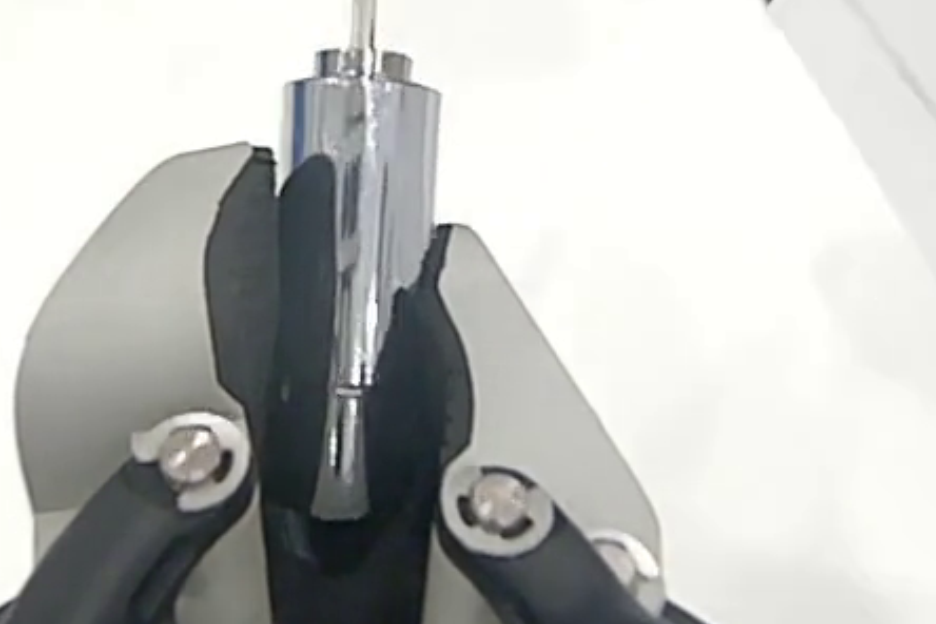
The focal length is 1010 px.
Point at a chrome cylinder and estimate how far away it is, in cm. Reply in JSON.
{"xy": [372, 125], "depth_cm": 11.3}
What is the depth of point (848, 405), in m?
0.37
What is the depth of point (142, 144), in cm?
43.3
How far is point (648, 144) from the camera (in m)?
0.44
